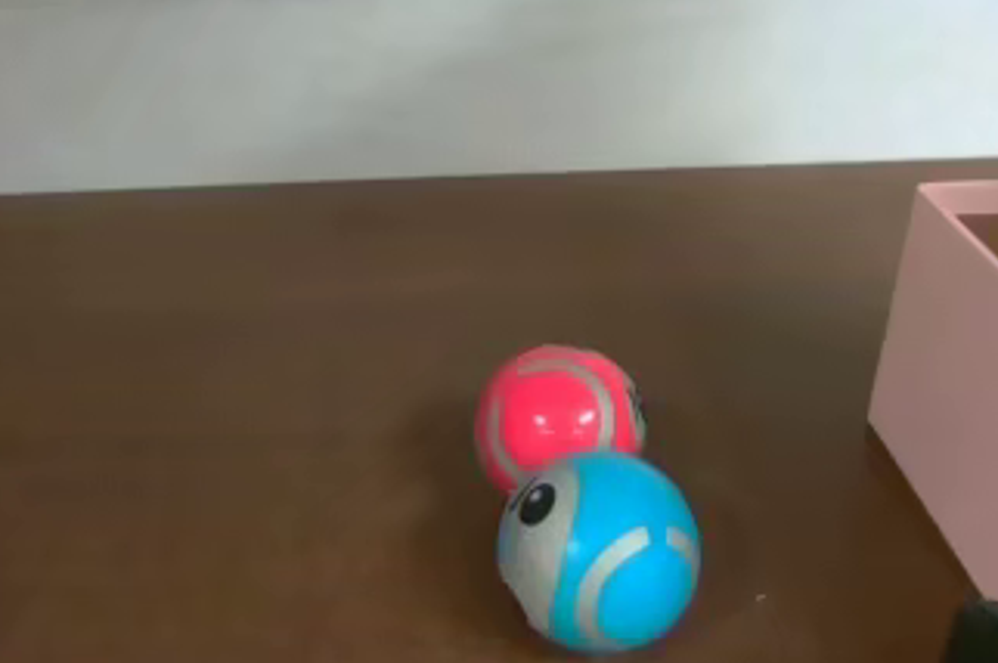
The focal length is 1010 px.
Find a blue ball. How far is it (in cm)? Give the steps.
Location: (596, 540)
Opposite edges: (599, 453), (599, 652)
Size in pixels = 652 - 453 = 199 px
Actual size: about 5.5 cm
Distance from the camera = focal length * actual size / size in pixels = 1010 * 5.5 / 199 = 27.9 cm
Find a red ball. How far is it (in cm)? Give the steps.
Location: (562, 398)
Opposite edges: (475, 435), (632, 387)
Size in pixels = sqrt((632 - 475)^2 + (435 - 387)^2) = 164 px
Actual size: about 5.6 cm
Distance from the camera = focal length * actual size / size in pixels = 1010 * 5.6 / 164 = 34.5 cm
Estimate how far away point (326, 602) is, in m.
0.326
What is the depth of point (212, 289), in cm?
51.2
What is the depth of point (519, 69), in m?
0.598
